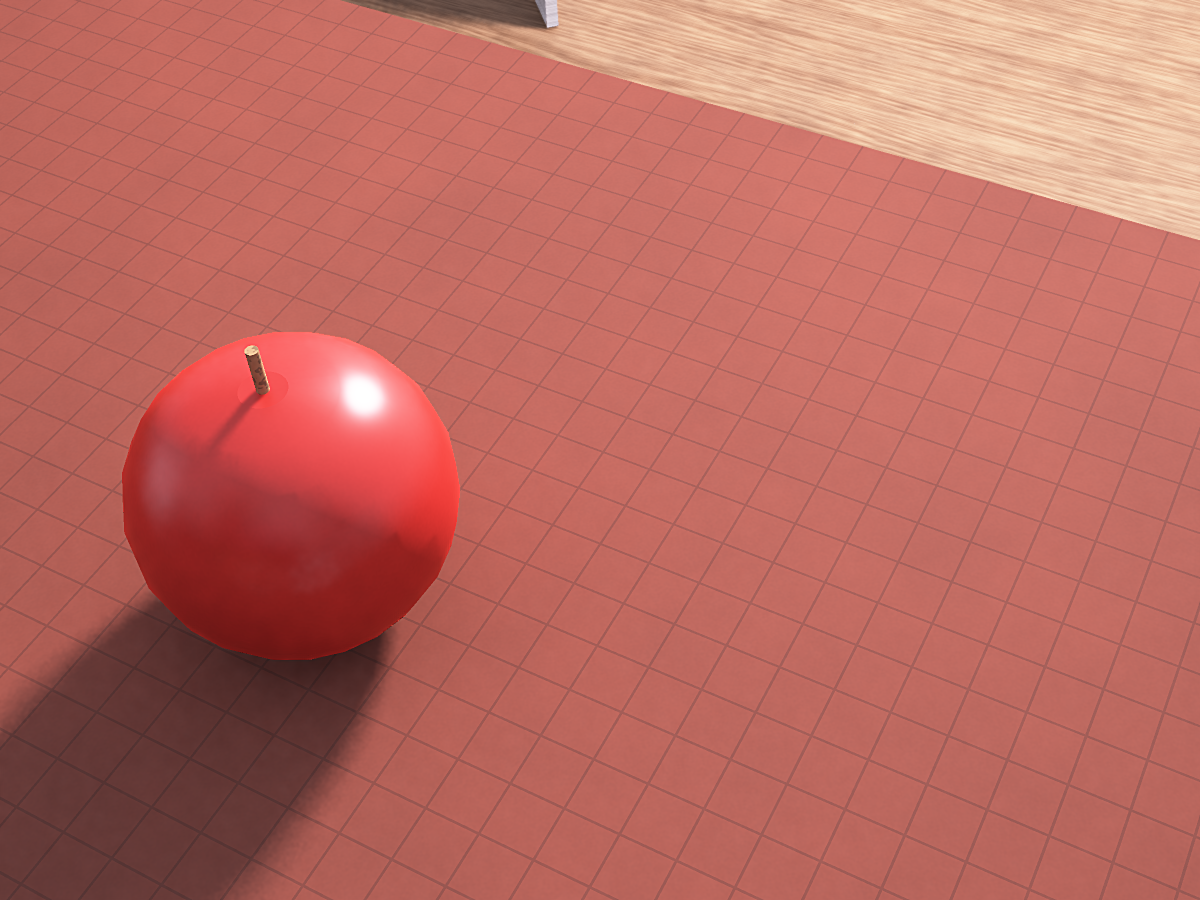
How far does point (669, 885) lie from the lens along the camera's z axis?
11.02 inches

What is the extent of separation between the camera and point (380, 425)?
28.4 cm

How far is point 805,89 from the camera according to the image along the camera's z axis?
176.8 cm

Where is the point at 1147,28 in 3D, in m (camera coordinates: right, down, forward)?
(0.644, -0.496, 1.821)

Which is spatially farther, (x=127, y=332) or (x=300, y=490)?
(x=127, y=332)

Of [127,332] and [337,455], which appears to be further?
[127,332]

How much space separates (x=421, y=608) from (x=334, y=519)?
0.052 meters

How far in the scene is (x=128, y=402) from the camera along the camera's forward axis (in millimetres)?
366

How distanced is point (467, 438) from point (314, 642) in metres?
0.079

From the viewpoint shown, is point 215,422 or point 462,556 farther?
point 462,556

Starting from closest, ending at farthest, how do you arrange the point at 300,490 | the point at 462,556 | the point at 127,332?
the point at 300,490
the point at 462,556
the point at 127,332

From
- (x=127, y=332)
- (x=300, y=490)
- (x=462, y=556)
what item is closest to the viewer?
(x=300, y=490)

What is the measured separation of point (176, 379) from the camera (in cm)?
29.4

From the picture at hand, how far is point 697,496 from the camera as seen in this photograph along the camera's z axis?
0.340 m

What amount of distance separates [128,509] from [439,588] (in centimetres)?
6.8

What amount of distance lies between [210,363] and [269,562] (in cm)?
4.3

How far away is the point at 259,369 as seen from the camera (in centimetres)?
27.8

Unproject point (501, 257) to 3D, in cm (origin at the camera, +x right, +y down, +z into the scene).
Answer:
(-2.5, -4.9, 39.5)

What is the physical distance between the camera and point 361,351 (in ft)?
0.982

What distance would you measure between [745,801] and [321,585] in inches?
3.49

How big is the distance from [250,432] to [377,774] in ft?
0.234

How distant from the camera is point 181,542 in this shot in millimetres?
278

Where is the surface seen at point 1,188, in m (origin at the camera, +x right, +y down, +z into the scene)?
(-0.163, -0.071, 0.422)
